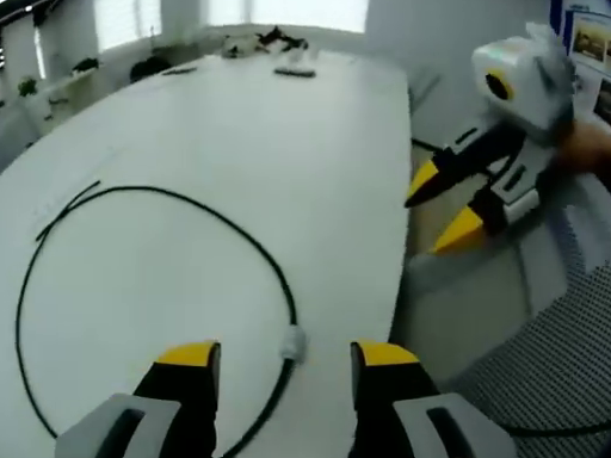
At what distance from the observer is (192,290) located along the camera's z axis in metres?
0.241

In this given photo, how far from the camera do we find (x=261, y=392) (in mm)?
182

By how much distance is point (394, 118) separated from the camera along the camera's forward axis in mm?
627

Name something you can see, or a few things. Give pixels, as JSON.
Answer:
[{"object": "cable gland", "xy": [292, 344]}]

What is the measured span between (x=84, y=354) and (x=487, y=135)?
0.440 m

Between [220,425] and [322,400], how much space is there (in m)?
0.092

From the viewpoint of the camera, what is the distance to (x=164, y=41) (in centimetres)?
184.1

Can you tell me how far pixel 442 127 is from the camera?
1.959m

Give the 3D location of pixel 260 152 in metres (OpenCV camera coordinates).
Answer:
(-0.078, -0.137, 0.429)

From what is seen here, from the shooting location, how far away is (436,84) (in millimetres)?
1680

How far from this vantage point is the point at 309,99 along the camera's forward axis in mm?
654

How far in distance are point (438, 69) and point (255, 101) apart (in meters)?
1.860

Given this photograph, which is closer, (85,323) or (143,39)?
(85,323)

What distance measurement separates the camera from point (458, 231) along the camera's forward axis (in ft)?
0.530

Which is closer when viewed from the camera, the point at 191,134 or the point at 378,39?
the point at 191,134

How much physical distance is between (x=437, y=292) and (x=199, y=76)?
41.53 inches

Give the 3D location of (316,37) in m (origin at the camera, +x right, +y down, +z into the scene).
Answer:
(0.134, -1.627, 1.699)

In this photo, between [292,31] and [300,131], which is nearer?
[300,131]
